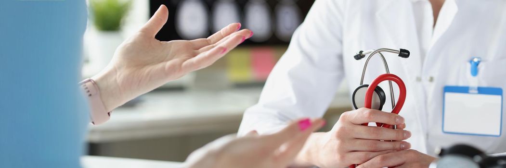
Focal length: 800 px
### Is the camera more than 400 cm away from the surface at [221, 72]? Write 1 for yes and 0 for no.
0

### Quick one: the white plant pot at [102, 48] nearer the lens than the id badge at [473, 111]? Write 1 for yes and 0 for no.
0

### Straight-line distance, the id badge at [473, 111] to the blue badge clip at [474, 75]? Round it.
That's roughly 6 cm.

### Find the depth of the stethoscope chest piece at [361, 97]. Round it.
Approximately 98 cm.

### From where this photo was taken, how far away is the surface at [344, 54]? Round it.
Roughly 126 cm.

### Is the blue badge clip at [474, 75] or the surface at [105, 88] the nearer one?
The surface at [105, 88] is nearer.

